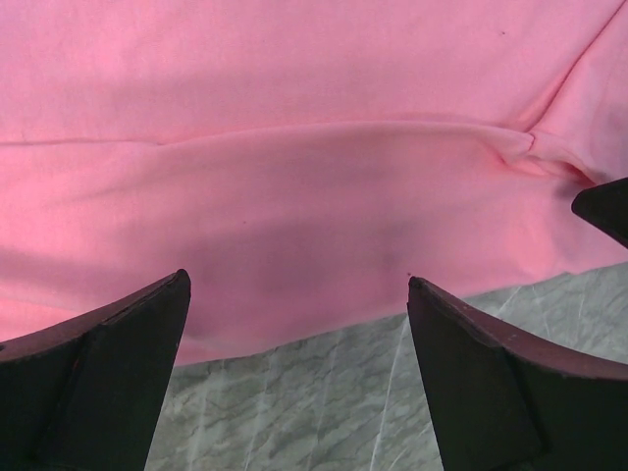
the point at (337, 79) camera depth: 0.183 m
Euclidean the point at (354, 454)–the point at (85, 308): 0.165 m
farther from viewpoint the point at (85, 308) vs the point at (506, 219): the point at (506, 219)
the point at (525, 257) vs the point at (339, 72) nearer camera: the point at (339, 72)
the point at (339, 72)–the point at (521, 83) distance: 0.115 m
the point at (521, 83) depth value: 0.220 m
